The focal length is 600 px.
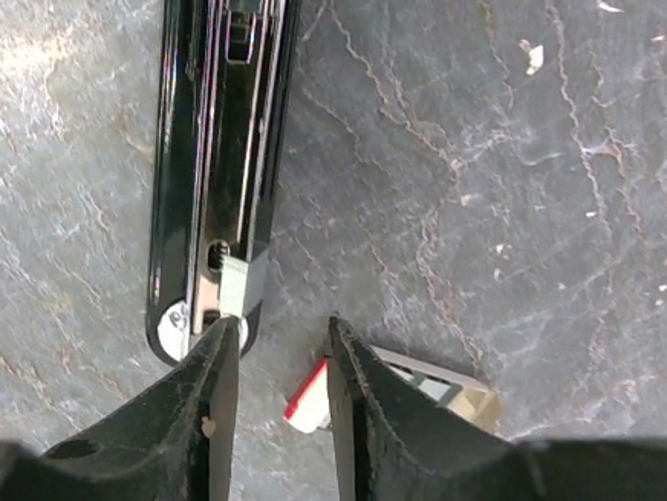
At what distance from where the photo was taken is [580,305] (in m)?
0.234

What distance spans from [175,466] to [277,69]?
3.76 inches

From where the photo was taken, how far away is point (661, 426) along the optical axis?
293 mm

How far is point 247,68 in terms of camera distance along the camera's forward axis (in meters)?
0.131

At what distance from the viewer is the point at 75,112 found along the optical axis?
15.3 cm

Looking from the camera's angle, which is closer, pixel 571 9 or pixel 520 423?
pixel 571 9

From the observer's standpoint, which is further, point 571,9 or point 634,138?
point 634,138

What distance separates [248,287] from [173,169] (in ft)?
0.120

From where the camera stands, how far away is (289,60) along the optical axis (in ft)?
0.490

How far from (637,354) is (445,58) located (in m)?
0.163

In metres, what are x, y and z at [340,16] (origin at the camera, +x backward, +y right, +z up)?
(-0.156, 0.002, 0.060)

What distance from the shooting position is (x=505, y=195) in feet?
0.651

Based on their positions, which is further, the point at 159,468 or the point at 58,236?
the point at 58,236

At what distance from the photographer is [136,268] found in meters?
0.182

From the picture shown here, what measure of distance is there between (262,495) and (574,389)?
142mm

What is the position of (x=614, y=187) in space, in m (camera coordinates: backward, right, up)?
(-0.207, 0.094, 0.021)

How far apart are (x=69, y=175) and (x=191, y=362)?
80 mm

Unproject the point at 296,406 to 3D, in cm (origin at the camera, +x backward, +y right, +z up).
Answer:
(-21.7, -1.4, -5.7)

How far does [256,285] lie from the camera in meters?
0.164

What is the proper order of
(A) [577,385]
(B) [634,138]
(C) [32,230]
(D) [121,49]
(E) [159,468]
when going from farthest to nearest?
(A) [577,385]
(B) [634,138]
(C) [32,230]
(D) [121,49]
(E) [159,468]

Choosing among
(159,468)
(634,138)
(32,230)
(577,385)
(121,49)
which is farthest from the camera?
(577,385)

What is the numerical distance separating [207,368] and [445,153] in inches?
4.28

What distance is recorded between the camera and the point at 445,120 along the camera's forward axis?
0.179 metres
